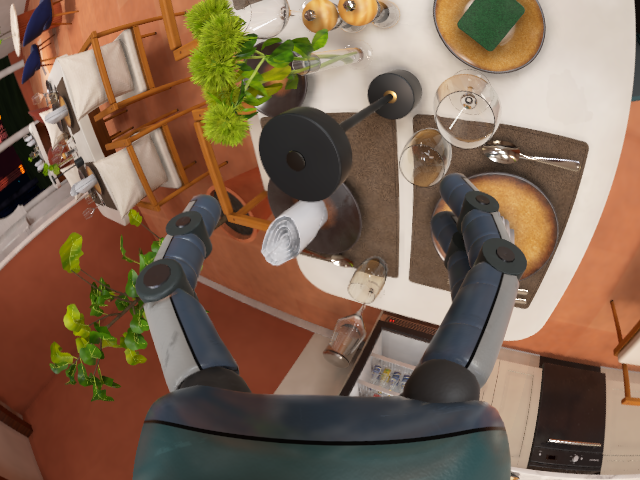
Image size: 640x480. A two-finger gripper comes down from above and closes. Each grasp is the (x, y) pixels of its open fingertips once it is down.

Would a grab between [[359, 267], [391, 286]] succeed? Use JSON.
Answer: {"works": false, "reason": "slips"}

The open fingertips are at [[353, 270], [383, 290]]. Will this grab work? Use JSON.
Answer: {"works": true}

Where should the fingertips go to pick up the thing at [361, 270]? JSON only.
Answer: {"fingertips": [[353, 269], [385, 287]]}

